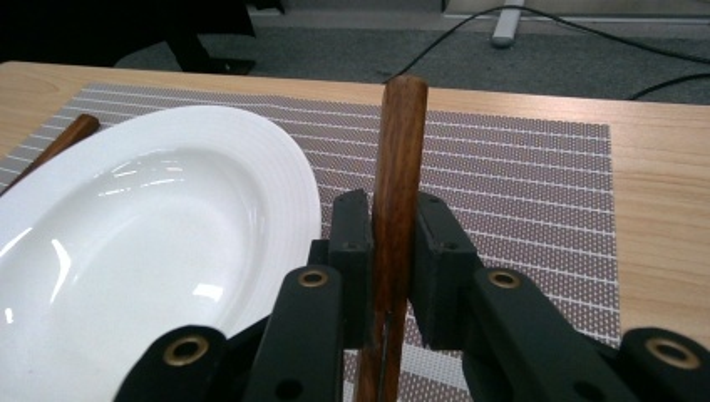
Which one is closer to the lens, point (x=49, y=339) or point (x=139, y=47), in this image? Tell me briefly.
Point (x=49, y=339), by the look of it.
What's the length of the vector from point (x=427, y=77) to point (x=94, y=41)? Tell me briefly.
About 1.097 m.
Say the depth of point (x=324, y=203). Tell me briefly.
Roughly 0.215 m.
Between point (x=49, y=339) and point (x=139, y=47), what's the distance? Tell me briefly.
1.431 m or so.
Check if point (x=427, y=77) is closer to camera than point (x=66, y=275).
No.
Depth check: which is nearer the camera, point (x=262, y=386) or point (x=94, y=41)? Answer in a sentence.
Point (x=262, y=386) is closer.
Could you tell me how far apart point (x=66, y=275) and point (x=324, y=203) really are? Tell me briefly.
roughly 0.155 m
